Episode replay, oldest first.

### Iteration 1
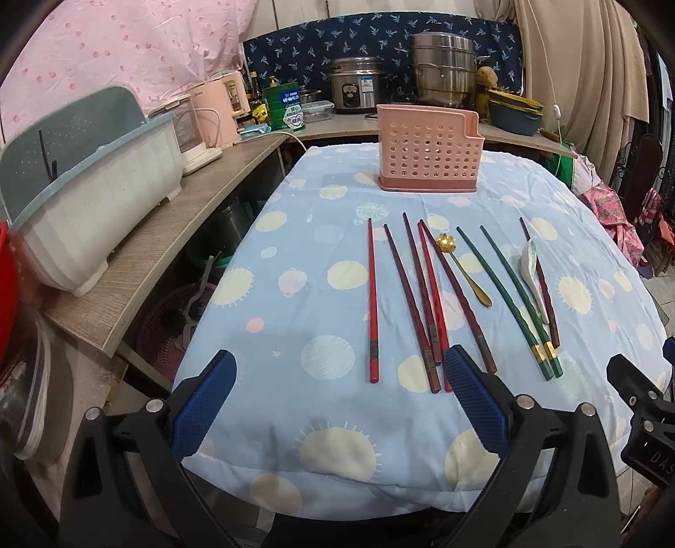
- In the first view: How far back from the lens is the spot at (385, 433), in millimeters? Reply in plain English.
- The spot at (385, 433) lies at roughly 171 millimeters from the camera.

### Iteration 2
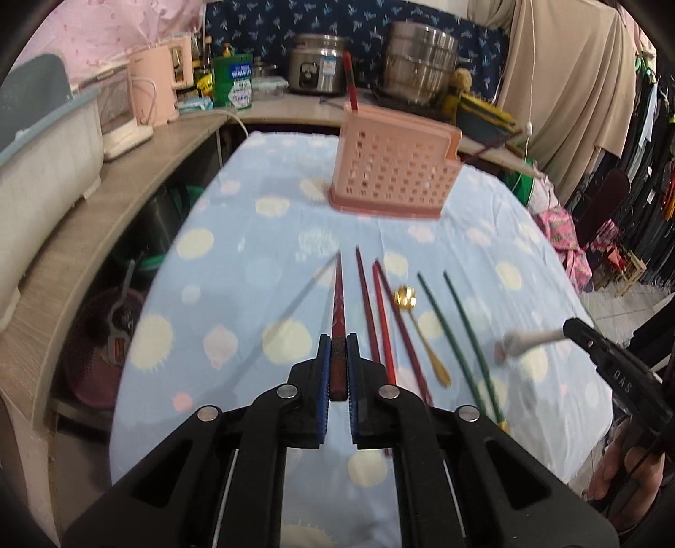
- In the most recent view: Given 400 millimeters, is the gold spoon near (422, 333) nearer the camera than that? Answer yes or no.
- Yes
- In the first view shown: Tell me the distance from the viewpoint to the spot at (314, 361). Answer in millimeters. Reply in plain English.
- The spot at (314, 361) is at a depth of 227 millimeters.

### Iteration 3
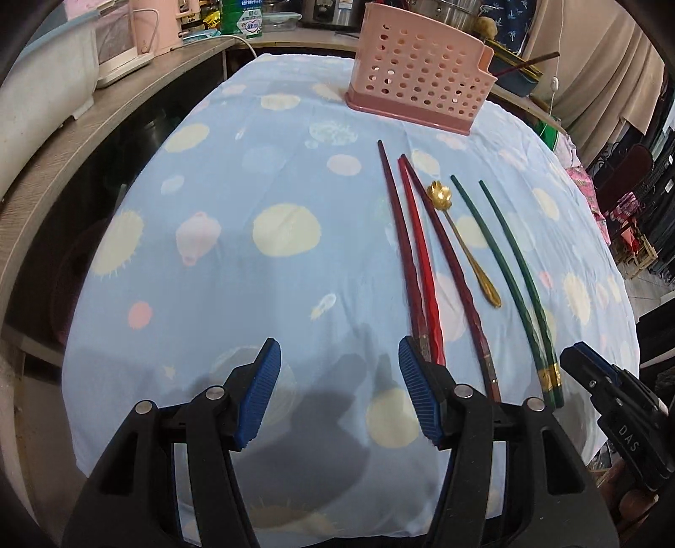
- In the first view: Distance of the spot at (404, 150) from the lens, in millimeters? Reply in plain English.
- Measured from the camera, the spot at (404, 150) is 381 millimeters away.

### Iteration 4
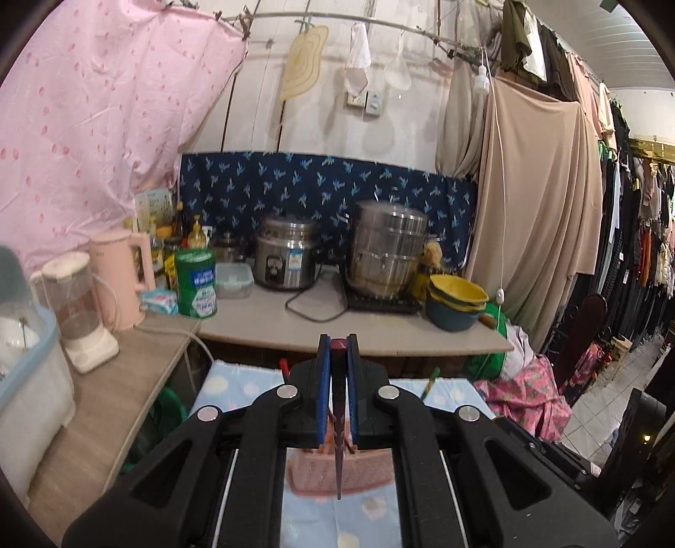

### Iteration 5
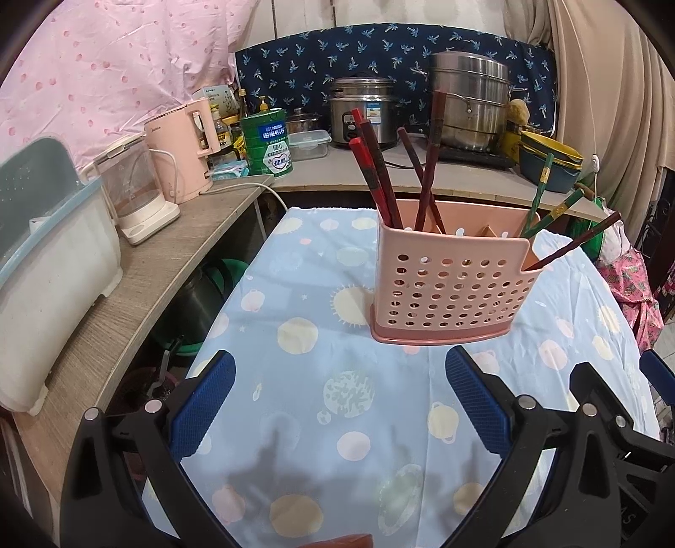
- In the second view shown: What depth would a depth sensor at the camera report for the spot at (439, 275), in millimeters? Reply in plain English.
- The distance from the camera to the spot at (439, 275) is 318 millimeters.
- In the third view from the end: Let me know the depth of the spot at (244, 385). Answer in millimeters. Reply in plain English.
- The spot at (244, 385) sits 82 millimeters from the camera.
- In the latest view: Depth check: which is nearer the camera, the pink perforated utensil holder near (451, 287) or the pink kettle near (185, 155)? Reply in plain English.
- Of the pink perforated utensil holder near (451, 287) and the pink kettle near (185, 155), the camera is closer to the pink perforated utensil holder.
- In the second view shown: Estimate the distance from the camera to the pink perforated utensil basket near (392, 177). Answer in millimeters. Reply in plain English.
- The depth of the pink perforated utensil basket near (392, 177) is 336 millimeters.
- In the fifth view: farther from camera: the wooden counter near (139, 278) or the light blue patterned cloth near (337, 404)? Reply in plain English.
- Comparing the wooden counter near (139, 278) with the light blue patterned cloth near (337, 404), the object at greater depth is the wooden counter.
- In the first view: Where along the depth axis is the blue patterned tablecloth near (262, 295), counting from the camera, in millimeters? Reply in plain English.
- The blue patterned tablecloth near (262, 295) appears at a camera distance of 291 millimeters.
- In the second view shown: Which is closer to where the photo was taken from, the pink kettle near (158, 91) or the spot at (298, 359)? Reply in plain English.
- Comparing how far the pink kettle near (158, 91) and the spot at (298, 359) are from the camera, the nearer is the spot at (298, 359).
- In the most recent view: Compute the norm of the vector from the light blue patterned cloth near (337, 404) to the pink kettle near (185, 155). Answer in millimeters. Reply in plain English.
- The direct distance between the light blue patterned cloth near (337, 404) and the pink kettle near (185, 155) works out to 621 millimeters.
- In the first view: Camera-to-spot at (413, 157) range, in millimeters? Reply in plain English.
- The estimated depth of the spot at (413, 157) from the camera is 384 millimeters.
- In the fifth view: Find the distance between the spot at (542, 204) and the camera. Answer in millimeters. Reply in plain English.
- The spot at (542, 204) sits 509 millimeters from the camera.
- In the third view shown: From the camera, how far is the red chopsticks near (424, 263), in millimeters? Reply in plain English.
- The camera is separated from the red chopsticks near (424, 263) by 176 millimeters.
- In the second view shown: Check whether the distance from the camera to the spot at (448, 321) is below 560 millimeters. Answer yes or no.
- Yes
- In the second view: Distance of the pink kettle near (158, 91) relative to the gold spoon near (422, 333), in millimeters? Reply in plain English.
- A string stretched from the gold spoon near (422, 333) to the pink kettle near (158, 91) would measure 776 millimeters.
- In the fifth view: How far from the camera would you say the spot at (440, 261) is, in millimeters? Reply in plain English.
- The spot at (440, 261) has a depth from the camera of 207 millimeters.
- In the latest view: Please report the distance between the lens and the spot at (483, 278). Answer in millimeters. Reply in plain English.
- From the lens, the spot at (483, 278) is about 215 millimeters away.
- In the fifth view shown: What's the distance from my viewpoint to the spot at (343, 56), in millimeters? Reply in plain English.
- The estimated depth of the spot at (343, 56) from the camera is 797 millimeters.
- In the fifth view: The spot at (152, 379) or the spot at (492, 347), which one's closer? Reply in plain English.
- In the comparison between the spot at (492, 347) and the spot at (152, 379), the closer to the camera is the spot at (492, 347).
